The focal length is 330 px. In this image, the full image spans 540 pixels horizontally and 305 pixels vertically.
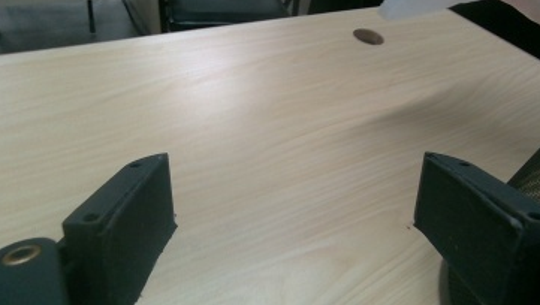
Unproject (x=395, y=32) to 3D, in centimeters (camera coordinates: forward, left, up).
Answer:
(52.7, -20.3, 19.5)

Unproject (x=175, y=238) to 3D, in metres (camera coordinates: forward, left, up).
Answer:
(0.243, 0.071, -0.065)

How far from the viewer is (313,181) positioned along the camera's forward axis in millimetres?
298

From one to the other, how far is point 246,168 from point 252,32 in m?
0.24

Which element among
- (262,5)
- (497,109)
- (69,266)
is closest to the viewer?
(69,266)

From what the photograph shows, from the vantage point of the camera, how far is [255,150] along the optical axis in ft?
1.03

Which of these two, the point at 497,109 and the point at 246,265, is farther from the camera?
the point at 497,109

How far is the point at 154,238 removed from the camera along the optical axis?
8.6 centimetres

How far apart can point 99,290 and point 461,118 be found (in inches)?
16.90

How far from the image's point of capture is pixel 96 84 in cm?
34.5

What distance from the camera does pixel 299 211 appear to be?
0.28 metres

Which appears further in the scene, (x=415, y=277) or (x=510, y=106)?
(x=510, y=106)

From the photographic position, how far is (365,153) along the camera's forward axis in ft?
1.09

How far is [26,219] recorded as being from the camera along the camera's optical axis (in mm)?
237

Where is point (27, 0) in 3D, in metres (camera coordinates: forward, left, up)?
(1.208, 0.926, 0.580)

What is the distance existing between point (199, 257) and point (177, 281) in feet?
0.07

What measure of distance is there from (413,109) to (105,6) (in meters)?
1.83

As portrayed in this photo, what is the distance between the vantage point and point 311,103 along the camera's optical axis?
372mm

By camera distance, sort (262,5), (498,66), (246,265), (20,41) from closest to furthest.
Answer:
(246,265) → (498,66) → (262,5) → (20,41)

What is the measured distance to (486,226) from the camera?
72 millimetres

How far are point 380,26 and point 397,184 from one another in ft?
1.09

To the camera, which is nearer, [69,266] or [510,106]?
[69,266]

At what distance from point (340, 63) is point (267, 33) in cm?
11.3
